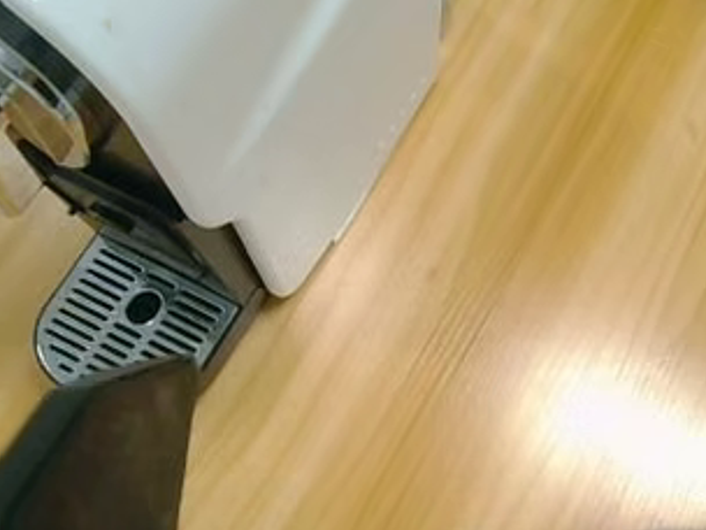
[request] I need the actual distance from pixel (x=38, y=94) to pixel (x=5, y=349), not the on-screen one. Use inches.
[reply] Straight line: 8.3 inches.
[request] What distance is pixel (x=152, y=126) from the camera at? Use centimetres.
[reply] Approximately 23.2 centimetres.
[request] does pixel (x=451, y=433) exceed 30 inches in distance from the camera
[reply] No.
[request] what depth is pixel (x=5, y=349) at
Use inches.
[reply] The depth is 15.4 inches.
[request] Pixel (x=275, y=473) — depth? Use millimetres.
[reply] 351 millimetres.
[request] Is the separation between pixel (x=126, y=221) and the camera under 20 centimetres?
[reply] No.
